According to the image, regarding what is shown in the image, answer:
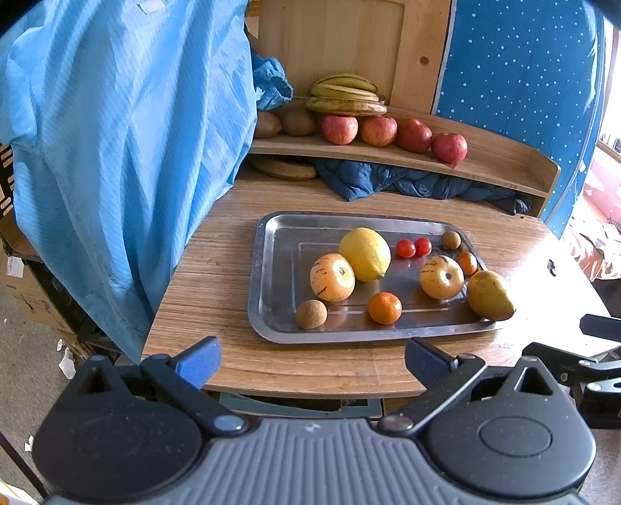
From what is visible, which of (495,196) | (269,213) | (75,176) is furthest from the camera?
(495,196)

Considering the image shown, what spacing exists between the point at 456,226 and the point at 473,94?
30.3 cm

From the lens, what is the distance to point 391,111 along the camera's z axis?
0.49 metres

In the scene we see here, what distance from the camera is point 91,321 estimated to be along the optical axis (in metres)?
0.62

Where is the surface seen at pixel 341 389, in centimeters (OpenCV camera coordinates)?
(2.5, 10.4, 23.5)

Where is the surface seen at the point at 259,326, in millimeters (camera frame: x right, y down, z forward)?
(-49, 52, 259)

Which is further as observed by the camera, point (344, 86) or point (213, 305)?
point (344, 86)

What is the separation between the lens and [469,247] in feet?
1.25

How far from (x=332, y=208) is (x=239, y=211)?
0.14m

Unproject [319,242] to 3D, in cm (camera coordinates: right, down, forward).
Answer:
(0.9, -3.4, 37.5)

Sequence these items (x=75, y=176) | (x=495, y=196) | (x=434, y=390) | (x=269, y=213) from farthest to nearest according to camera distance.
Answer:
1. (x=495, y=196)
2. (x=269, y=213)
3. (x=75, y=176)
4. (x=434, y=390)

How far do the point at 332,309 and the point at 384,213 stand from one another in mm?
221

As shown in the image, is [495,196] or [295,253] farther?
[495,196]

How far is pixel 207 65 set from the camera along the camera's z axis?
26.7 cm

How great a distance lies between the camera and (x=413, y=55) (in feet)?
1.36

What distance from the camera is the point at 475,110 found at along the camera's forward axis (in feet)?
1.56

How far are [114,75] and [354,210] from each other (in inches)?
15.04

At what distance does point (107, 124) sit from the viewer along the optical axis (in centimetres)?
20.4

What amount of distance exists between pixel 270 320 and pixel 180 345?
93 millimetres

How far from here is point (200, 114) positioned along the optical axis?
0.959ft

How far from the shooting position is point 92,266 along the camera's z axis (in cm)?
35.0

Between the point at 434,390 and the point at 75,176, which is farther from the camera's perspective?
the point at 75,176

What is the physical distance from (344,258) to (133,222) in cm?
26.5
